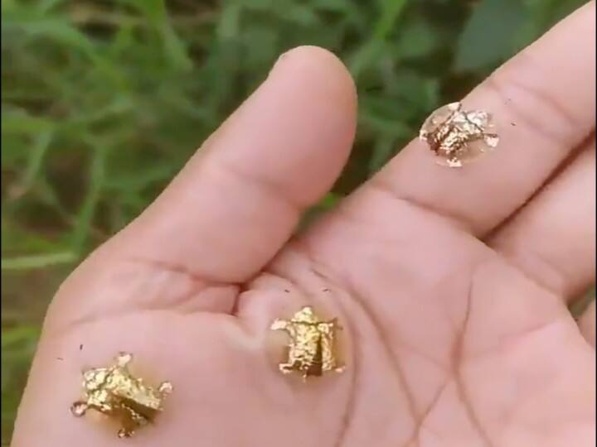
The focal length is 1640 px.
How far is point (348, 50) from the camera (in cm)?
29.2
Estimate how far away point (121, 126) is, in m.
0.324
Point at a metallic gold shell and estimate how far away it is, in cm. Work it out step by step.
Pixel: (121, 396)
Endpoints: (83, 386), (162, 407)
Size in the image = sqrt((162 - 83)^2 + (407 - 386)^2) = 82 px
True size: about 1.3 cm
Distance = focal length * true size / size in the image = 1640 * 1.3 / 82 = 26.0 cm
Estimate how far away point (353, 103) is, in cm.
27.2
